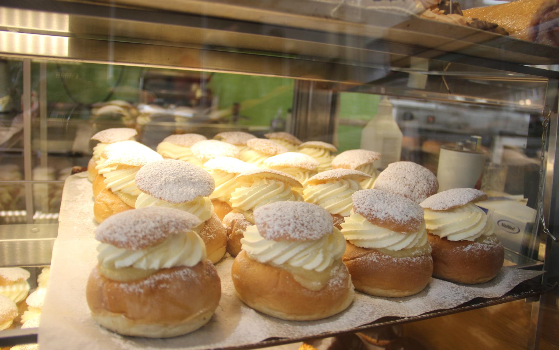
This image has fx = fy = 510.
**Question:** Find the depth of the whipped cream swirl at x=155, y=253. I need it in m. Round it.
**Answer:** 0.36 metres.

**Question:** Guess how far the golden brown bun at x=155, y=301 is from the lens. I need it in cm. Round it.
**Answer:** 35 centimetres.

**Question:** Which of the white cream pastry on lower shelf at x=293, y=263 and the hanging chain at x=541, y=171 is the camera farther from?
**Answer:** The hanging chain.

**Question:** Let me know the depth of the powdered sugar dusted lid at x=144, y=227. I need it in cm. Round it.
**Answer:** 36 centimetres.

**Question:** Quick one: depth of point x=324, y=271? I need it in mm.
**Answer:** 408 millimetres.

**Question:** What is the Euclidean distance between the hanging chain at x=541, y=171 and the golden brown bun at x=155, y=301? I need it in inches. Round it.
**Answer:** 17 inches.

